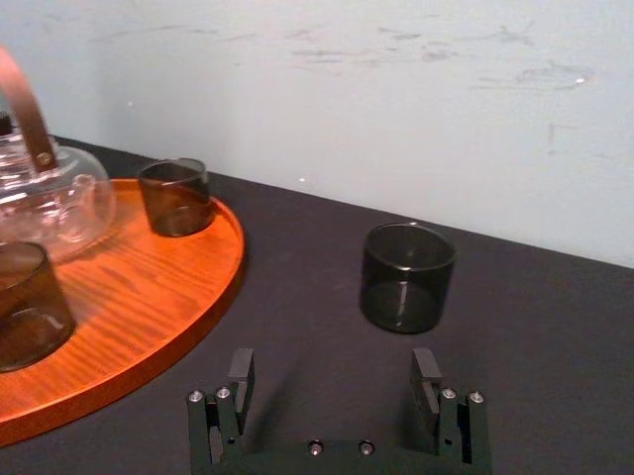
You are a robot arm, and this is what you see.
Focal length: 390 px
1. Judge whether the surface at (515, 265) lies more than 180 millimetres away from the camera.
Yes.
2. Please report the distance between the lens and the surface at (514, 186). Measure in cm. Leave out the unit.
39.0
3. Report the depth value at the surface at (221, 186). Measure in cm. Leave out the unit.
52.1
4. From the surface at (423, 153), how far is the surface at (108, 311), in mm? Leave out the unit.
333
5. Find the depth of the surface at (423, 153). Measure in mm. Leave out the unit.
417
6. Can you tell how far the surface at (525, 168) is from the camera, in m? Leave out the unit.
0.378
